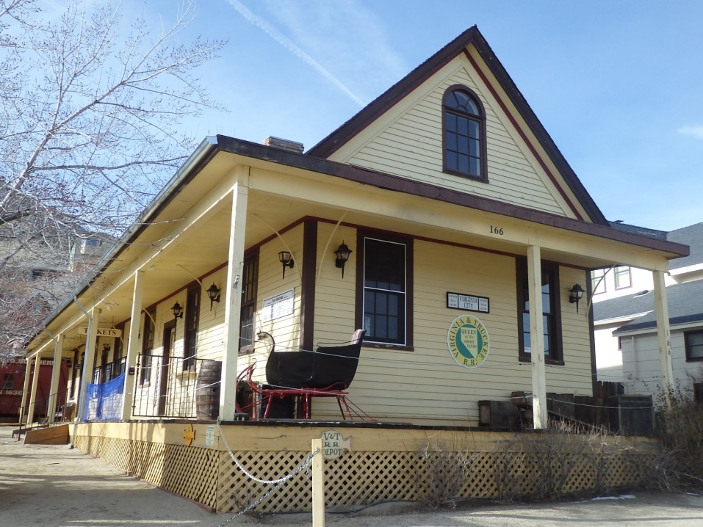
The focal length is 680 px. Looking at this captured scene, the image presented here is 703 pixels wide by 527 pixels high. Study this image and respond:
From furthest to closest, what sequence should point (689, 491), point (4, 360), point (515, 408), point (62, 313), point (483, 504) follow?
point (4, 360)
point (62, 313)
point (515, 408)
point (689, 491)
point (483, 504)

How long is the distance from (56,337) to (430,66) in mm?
15025

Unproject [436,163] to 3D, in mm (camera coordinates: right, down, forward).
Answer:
(1440, -1695, 11553)

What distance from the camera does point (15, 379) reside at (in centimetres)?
3238

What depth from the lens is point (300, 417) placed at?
9117 millimetres

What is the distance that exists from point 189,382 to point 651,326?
40.5 feet

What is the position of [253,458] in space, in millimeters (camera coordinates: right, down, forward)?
(-989, 1974, 6923)

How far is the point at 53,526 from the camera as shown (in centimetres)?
635

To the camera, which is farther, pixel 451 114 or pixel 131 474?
pixel 451 114

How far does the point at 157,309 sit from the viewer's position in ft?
55.7

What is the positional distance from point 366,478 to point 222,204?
3657 mm

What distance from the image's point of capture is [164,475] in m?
8.54

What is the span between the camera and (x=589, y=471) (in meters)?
8.98

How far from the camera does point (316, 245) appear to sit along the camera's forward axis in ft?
32.5

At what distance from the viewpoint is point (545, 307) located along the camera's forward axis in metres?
12.3

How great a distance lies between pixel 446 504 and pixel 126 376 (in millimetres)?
6273

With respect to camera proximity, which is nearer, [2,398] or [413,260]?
[413,260]

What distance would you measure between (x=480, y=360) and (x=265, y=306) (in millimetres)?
3588

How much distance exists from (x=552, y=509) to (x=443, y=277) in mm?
4316

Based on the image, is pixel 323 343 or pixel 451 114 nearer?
pixel 323 343

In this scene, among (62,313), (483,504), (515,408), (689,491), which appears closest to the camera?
(483,504)

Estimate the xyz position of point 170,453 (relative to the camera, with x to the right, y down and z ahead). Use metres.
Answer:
(-2.22, 2.34, 8.40)

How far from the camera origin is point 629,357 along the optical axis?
19351 millimetres
